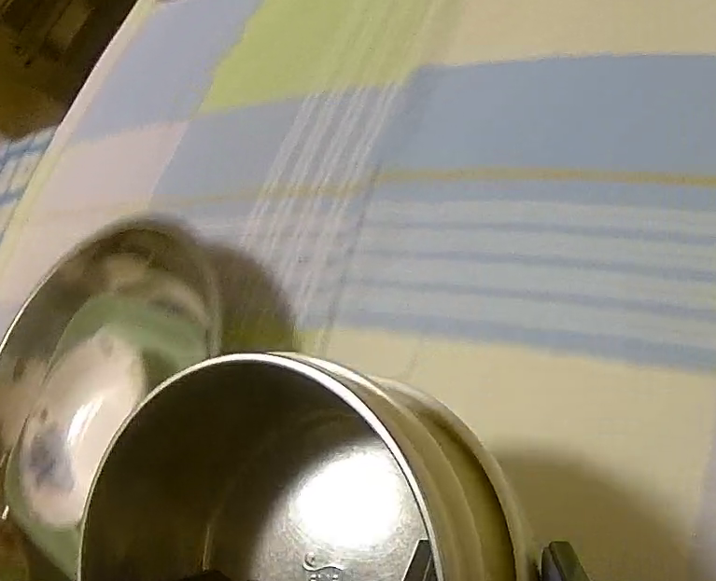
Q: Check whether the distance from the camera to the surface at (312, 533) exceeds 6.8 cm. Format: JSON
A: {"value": true}
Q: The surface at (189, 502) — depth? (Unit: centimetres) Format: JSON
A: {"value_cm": 17.3}
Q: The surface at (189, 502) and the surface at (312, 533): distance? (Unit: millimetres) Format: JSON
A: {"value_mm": 34}
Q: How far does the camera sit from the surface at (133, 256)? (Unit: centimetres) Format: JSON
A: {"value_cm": 37.4}
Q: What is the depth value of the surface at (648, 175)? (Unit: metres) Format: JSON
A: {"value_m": 0.253}
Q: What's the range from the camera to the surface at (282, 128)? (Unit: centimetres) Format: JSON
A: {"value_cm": 40.6}
